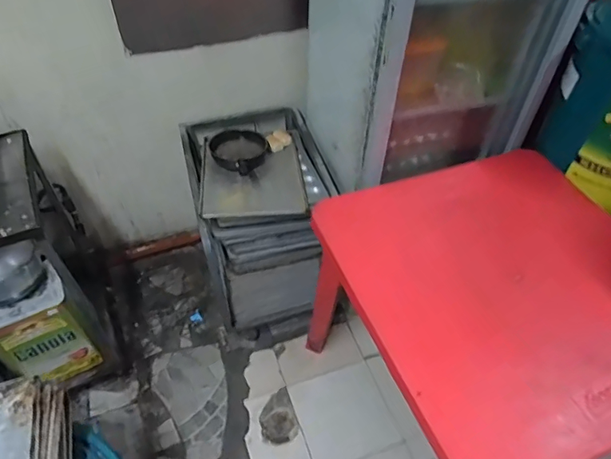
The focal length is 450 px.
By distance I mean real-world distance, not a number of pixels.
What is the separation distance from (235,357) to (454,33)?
1233mm

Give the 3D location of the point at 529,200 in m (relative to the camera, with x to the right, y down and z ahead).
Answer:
(0.555, -0.072, 1.120)

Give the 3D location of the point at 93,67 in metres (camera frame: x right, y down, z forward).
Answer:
(-0.647, -0.493, 1.397)

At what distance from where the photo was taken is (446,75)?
4.250ft

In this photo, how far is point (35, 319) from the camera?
125.5 cm

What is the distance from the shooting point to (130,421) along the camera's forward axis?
148.6 cm

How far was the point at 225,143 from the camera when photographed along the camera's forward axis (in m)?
1.539

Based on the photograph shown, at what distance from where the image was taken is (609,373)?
2.909ft

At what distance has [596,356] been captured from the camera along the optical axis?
3.001 ft

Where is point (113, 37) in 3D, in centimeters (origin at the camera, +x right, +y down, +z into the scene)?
(-56.9, -56.6, 135.5)

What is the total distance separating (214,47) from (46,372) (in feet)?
3.677

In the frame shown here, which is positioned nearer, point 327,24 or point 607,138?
point 607,138

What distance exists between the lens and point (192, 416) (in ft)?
4.895

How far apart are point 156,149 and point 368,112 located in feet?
2.757

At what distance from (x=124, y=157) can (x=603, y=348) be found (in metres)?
1.530

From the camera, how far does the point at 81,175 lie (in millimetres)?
1624

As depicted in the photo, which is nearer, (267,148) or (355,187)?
(355,187)

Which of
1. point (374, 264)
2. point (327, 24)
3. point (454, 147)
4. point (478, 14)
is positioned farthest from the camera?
point (454, 147)

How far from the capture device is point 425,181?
1158 mm

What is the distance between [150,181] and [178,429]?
88.2 cm

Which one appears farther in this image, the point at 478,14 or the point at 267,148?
the point at 267,148

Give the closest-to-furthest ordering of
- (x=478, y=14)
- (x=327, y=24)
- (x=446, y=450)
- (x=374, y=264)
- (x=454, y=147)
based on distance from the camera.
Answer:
(x=446, y=450)
(x=374, y=264)
(x=478, y=14)
(x=327, y=24)
(x=454, y=147)

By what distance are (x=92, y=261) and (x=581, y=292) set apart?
1.610 metres
